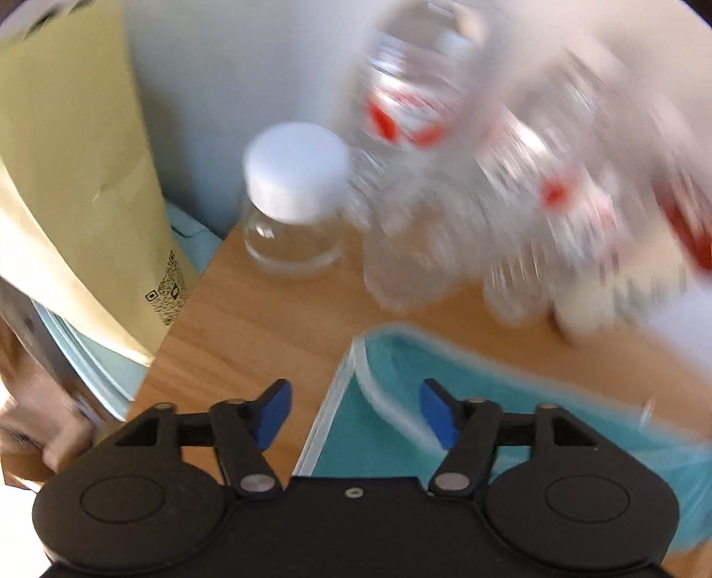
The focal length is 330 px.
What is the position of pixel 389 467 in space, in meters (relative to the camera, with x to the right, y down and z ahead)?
(0.021, 0.113, 0.207)

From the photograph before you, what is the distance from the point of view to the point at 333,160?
0.181m

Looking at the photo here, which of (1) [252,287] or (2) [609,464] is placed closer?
(2) [609,464]

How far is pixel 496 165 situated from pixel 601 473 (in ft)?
0.627

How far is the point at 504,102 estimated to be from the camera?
0.167 meters

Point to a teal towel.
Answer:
(499, 396)

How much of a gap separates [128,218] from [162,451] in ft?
0.574

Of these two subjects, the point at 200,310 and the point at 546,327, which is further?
the point at 546,327

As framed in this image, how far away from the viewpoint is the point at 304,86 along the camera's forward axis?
0.779 ft

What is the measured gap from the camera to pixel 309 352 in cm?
23.6

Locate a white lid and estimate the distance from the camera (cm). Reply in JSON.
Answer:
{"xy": [294, 196], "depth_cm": 17.8}

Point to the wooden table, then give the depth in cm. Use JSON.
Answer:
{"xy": [249, 329], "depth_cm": 23.5}

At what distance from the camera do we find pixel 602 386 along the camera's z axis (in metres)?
0.265

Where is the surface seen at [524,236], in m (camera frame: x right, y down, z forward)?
(0.119, -0.046, 0.216)

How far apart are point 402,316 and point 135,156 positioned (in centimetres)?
22.7

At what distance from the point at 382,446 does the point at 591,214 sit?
20.3cm

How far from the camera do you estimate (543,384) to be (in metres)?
0.256

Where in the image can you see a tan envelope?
(76, 178)

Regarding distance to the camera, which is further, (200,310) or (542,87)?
(200,310)

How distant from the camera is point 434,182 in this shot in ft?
0.702

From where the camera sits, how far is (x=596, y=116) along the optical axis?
135mm
